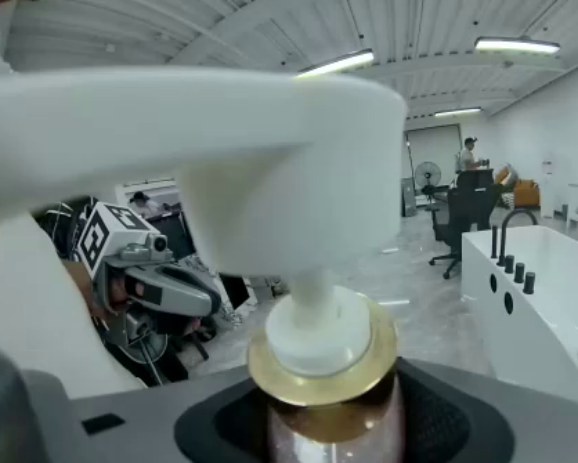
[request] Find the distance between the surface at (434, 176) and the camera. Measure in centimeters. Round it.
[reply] 492
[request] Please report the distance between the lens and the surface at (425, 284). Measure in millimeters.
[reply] 1725
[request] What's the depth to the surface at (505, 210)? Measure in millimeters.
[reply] 3045
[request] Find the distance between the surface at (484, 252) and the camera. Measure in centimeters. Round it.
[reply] 89
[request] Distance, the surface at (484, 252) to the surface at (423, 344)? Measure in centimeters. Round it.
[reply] 72
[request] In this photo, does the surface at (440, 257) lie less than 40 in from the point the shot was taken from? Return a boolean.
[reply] False
